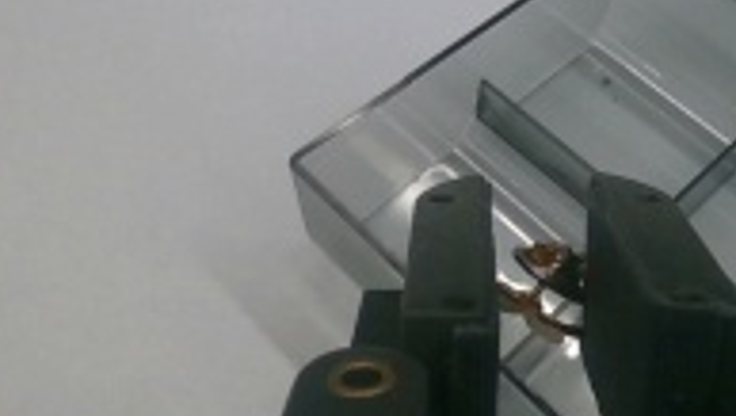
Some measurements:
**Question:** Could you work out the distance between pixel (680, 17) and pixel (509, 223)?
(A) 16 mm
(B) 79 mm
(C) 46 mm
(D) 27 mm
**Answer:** B

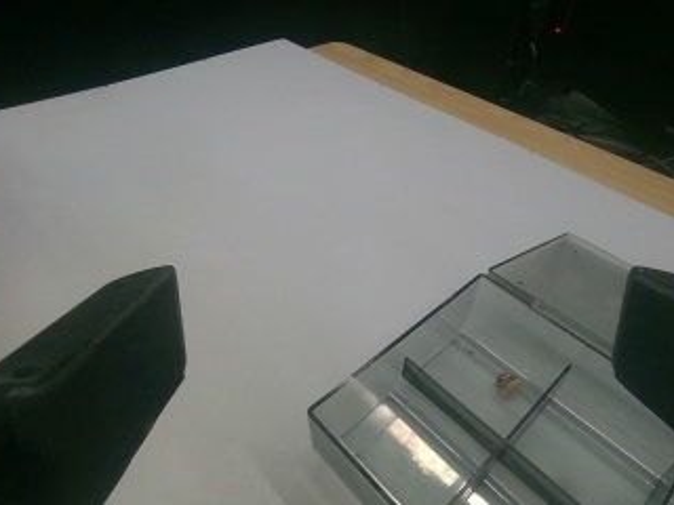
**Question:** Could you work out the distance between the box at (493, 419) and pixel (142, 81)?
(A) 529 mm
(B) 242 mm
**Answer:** A

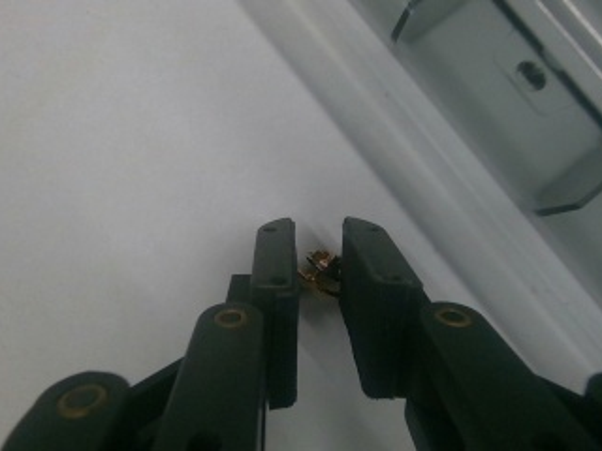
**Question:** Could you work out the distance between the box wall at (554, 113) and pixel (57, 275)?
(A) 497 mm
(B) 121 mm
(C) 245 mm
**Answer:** B

